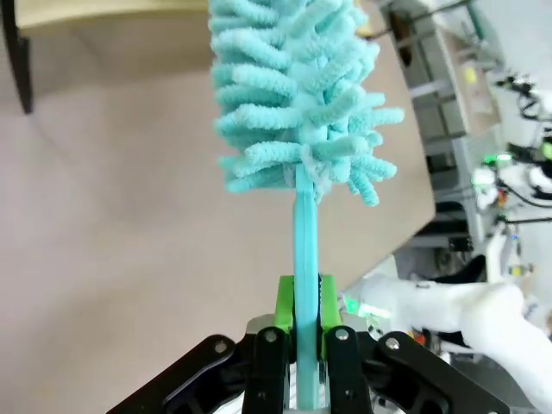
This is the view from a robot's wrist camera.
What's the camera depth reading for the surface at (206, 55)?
The distance between the lens and the surface at (206, 55) is 38.7 cm.
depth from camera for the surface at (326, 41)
The distance from the camera to the surface at (326, 41) is 10.7 cm.
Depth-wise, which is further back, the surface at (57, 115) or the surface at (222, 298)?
Of the surface at (57, 115) and the surface at (222, 298), the more distant from the viewpoint is the surface at (222, 298).
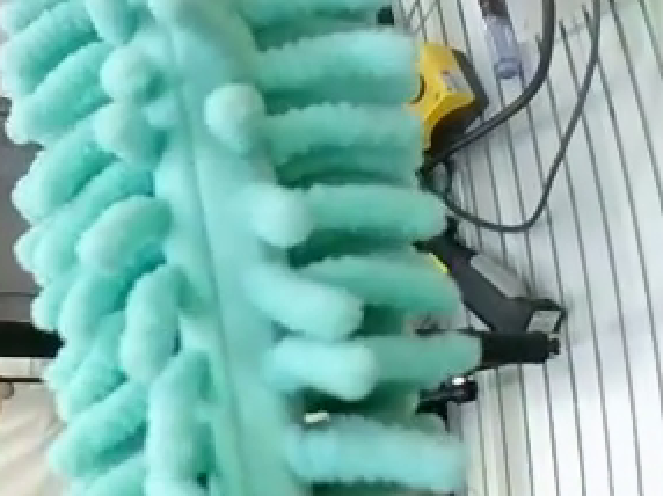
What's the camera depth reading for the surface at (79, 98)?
The distance between the lens and the surface at (79, 98) is 12.3 cm.
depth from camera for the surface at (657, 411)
The distance from the camera to the surface at (657, 411) is 61.2 cm.
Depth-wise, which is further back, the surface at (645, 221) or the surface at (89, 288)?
Of the surface at (645, 221) and the surface at (89, 288), the more distant from the viewpoint is the surface at (645, 221).
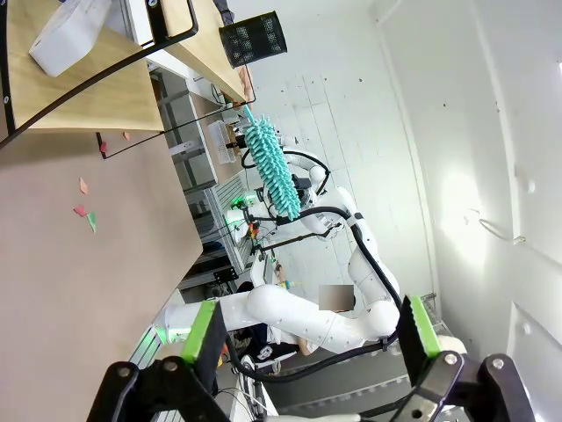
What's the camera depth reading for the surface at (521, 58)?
The distance between the lens and the surface at (521, 58) is 125.5 cm.
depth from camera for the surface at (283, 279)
The distance from the camera to the surface at (283, 279) is 311.1 cm.
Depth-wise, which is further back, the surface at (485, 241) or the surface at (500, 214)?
Of the surface at (485, 241) and the surface at (500, 214), the more distant from the viewpoint is the surface at (485, 241).
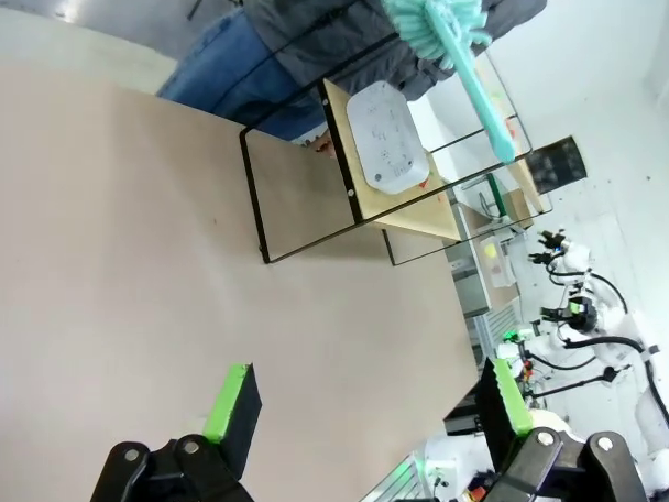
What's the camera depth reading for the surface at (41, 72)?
The distance between the lens and the surface at (41, 72) is 32.0 cm.
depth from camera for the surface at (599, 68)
The distance from the camera to the surface at (599, 68) is 258.7 cm.
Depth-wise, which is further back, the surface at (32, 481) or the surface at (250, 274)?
Of the surface at (32, 481) and the surface at (250, 274), the more distant from the viewpoint is the surface at (250, 274).
